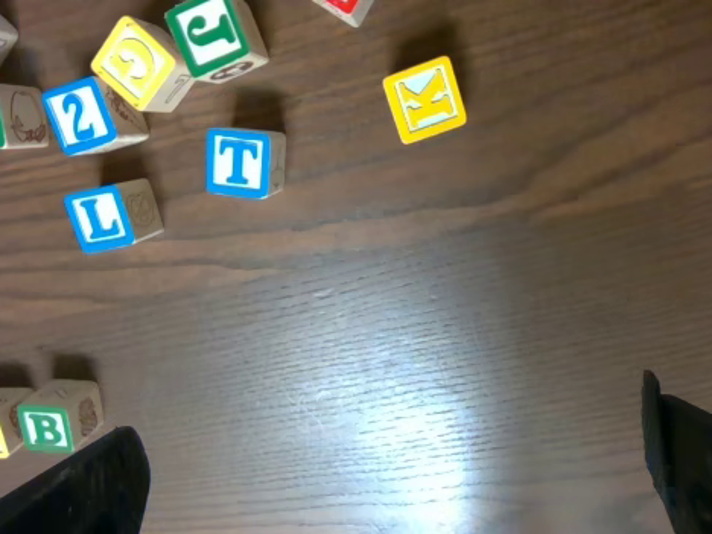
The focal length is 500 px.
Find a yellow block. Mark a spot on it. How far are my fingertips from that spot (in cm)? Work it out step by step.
Where the fingertips would meet: pixel (377, 452), depth ≈ 9.5 cm
Yellow block: pixel (134, 63), depth ≈ 22.2 cm
Forward = object depth − fingertip depth = 22.2 − 9.5 = 12.7 cm
Right of the fingertips ≈ -11.0 cm
Down from the fingertips ≈ -12.9 cm
Total distance = √(forward² + right² + down²) = √(12.7² + (-11.0)² + (-12.9)²) = 21.2 cm
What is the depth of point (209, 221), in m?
0.27
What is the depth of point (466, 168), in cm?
25.4
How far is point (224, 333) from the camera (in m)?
0.29
